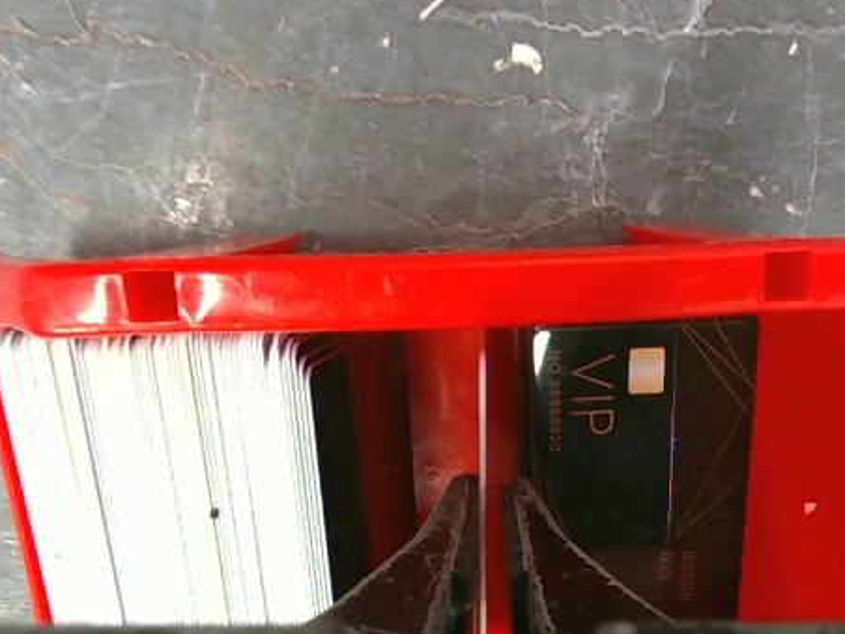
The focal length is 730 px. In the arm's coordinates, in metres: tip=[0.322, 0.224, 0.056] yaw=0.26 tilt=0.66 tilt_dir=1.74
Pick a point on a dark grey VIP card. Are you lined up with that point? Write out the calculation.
Dark grey VIP card: pixel (604, 378)
Going straight down, the gripper lands at: (478, 443)
Offset right in the picture ~ 0.027 m
Offset up in the picture ~ 0.020 m
Picture right, in the arm's axes = (cos(yaw), sin(yaw)) = (cos(0.26), sin(0.26)) = (0.966, 0.257)
Picture up, in the arm's axes = (-sin(yaw), cos(yaw)) = (-0.257, 0.966)
Move = offset right * picture right + offset up * picture up = 0.027 * (0.966, 0.257) + 0.020 * (-0.257, 0.966) = (0.021, 0.026) m
New position = tip + move = (0.322, 0.224) + (0.021, 0.026) = (0.343, 0.250) m
Length of the move = sqrt(0.021**2 + 0.026**2) = 0.033 m
Lined up (within 0.02 m)? 0.033 >= 0.02, so no
